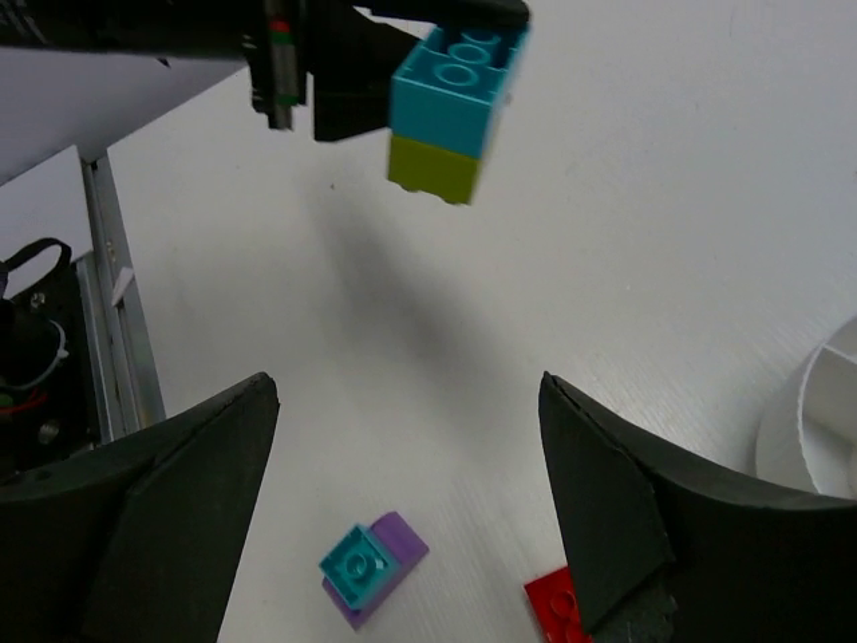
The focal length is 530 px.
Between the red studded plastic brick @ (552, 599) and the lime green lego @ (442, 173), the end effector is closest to the lime green lego.
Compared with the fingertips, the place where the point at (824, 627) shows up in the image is lower.
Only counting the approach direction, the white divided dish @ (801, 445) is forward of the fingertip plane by 1.7 cm.
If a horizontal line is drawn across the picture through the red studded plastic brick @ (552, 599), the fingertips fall above it.
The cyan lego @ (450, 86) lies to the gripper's right.
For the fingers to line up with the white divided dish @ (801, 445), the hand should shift 15.9 cm to the right.
